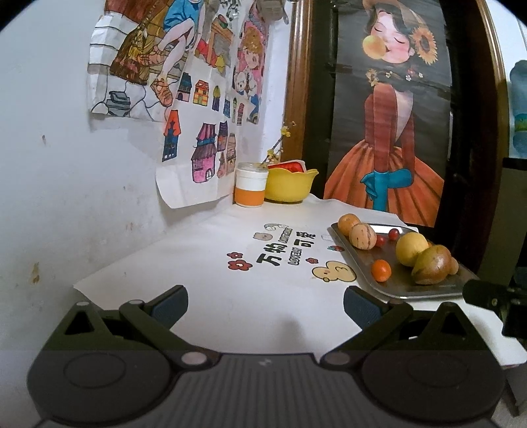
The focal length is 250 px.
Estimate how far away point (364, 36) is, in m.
0.82
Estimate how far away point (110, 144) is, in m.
0.23
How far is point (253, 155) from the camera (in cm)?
77.1
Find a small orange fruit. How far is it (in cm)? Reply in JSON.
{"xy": [381, 271], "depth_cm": 28.8}
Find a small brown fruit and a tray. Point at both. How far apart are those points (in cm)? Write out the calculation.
Small brown fruit: at (363, 236), depth ~ 39.8 cm
Tray: at (401, 281), depth ~ 29.5 cm
Offset across the image ~ 6.2 cm
Depth offset = 39.8 - 29.5 = 10.3 cm
Straight-line distance = sqrt(offset across the image**2 + depth offset**2) = sqrt(6.2**2 + 10.3**2) = 12.0 cm
